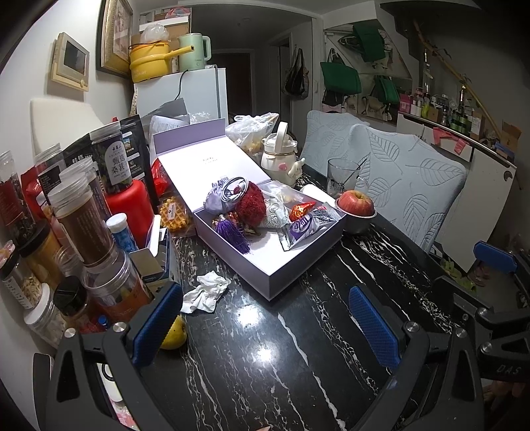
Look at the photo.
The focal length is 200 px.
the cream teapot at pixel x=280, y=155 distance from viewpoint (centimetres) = 49.9
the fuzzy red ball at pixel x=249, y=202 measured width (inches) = 2.1
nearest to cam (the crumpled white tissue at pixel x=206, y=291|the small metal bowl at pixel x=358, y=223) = crumpled white tissue
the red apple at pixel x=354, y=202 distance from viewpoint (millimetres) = 380
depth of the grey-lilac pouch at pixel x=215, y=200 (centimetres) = 39.2
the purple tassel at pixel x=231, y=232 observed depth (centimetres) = 37.9
